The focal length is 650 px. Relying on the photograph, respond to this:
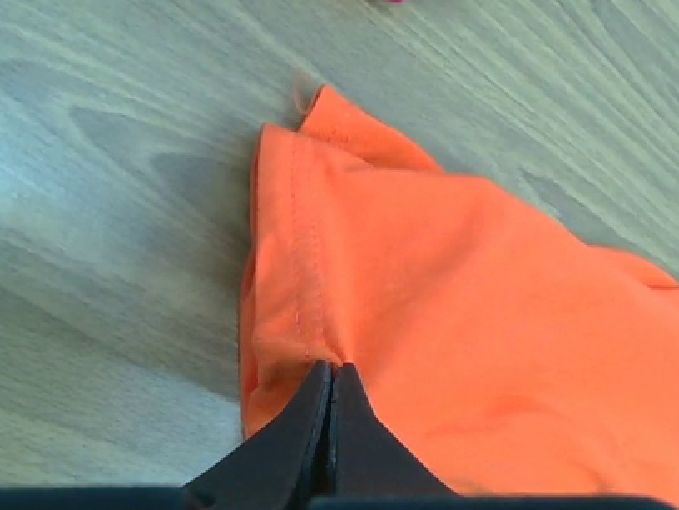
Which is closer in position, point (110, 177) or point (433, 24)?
point (110, 177)

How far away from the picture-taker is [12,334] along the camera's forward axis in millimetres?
195

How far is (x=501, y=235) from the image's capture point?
22.2 cm

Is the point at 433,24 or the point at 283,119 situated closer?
the point at 283,119

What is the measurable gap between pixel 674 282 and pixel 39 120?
0.923 ft

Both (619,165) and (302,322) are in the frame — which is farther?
(619,165)

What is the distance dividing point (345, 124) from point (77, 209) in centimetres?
9.4

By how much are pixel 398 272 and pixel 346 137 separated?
0.180 ft

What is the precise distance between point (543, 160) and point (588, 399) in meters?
0.110

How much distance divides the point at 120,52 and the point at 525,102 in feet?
0.555

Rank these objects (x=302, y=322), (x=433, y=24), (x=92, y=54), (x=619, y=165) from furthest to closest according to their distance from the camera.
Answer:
(x=619, y=165) → (x=433, y=24) → (x=92, y=54) → (x=302, y=322)

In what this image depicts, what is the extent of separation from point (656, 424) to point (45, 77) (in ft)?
0.842

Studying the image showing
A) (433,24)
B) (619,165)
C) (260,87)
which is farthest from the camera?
(619,165)

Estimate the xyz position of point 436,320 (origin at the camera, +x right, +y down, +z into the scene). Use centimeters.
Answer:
(3.1, 2.1, 20.8)

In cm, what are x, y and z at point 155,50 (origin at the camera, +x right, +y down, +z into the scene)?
(-5.9, -6.5, 21.4)

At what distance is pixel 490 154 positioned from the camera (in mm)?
279

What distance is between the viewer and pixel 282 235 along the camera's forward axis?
7.74 inches

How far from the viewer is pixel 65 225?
0.202 metres

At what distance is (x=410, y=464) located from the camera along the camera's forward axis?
0.283 ft

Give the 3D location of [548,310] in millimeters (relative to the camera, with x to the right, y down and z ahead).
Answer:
(74, 20, 229)

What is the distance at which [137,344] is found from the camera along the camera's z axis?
0.695 ft

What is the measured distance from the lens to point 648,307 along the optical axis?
0.808 ft

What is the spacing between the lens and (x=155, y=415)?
0.215 metres
